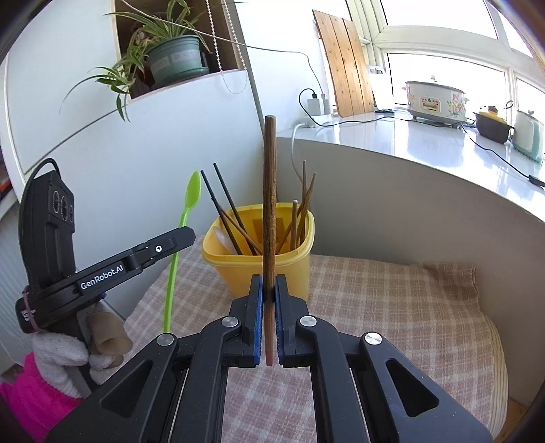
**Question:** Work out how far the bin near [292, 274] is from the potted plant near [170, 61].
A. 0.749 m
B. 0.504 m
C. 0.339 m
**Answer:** B

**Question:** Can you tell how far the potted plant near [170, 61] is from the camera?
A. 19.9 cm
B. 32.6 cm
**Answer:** B

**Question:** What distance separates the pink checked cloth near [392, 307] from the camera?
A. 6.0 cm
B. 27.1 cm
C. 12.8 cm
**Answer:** B

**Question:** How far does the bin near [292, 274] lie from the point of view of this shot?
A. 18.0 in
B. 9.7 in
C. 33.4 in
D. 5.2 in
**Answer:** B

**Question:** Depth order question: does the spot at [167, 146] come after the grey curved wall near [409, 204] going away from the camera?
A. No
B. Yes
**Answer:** B

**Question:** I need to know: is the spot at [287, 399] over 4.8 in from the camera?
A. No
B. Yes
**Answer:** B

